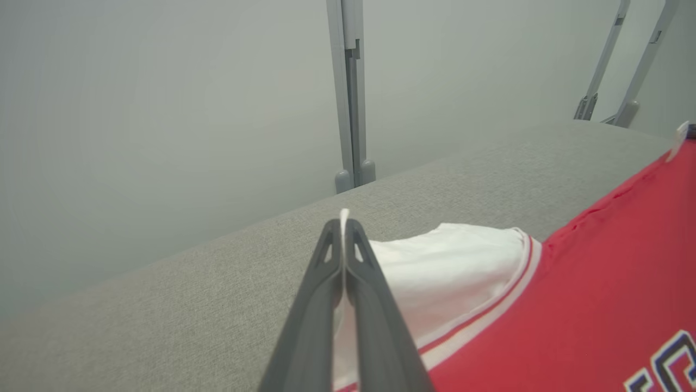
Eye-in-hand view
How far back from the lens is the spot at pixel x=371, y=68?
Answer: 54.2 cm or so.
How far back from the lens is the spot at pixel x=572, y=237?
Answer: 21.5 cm or so.
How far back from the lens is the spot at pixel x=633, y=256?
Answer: 19.0 cm or so.
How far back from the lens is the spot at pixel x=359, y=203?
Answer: 31.1 cm or so.
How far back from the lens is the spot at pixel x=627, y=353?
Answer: 14.0 cm or so.
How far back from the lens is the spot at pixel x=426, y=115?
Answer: 66.4 cm or so.
